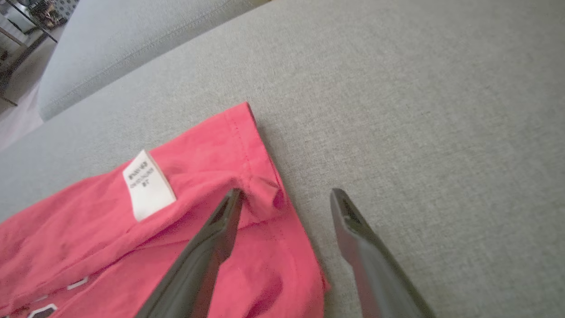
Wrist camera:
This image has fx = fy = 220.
Question: How far is the spot at pixel (432, 85) from me, looking through this camera in centimeters? Tell me briefly.
Answer: 14.7 centimeters, roughly.

Question: How far is the spot at pixel (342, 214) from me, looking through this camera in centimeters? Tell me briefly.
Answer: 9.0 centimeters, roughly.

Question: How far is the spot at pixel (117, 95) from me, looking through this camera in centimeters? Tell me briefly.
Answer: 26.8 centimeters, roughly.

Question: How far is the spot at pixel (487, 31) from me, looking through this camera in centimeters? Tell me briefly.
Answer: 15.8 centimeters, roughly.

Question: How far is the spot at pixel (179, 163) from me, looking through this camera in centimeters? Tell me briefly.
Answer: 14.9 centimeters, roughly.

Question: How far is the spot at pixel (454, 264) from me, looking through this camera in centimeters? Tell me briefly.
Answer: 10.0 centimeters, roughly.

Question: So is the spot at pixel (186, 183) further from the camera than 6 centimeters, would you say?
Answer: Yes.

